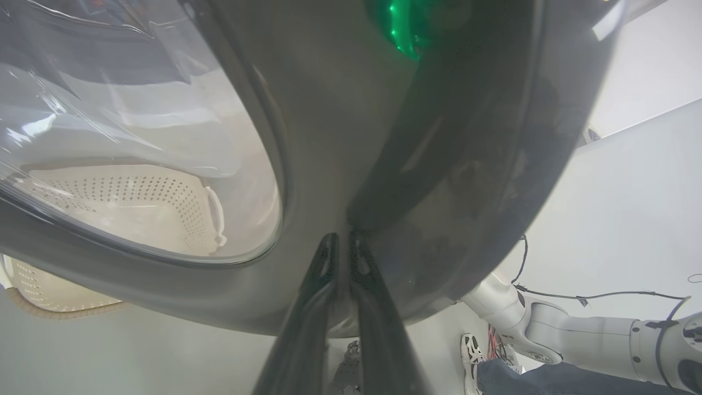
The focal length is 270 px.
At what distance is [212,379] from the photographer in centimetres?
52.6
